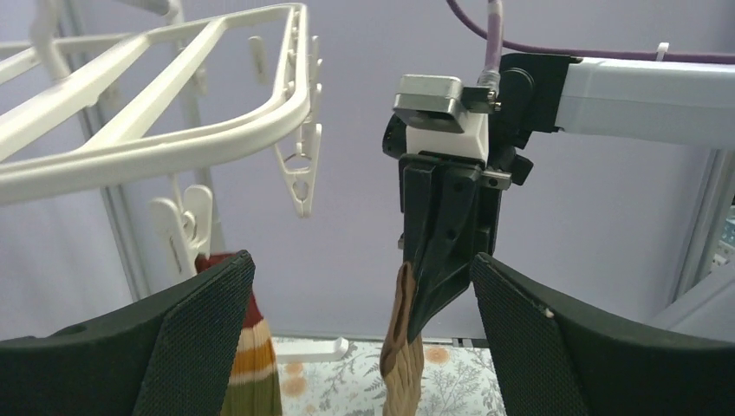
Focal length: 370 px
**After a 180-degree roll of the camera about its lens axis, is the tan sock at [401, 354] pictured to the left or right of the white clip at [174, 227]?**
left

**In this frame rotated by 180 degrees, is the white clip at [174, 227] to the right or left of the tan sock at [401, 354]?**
right

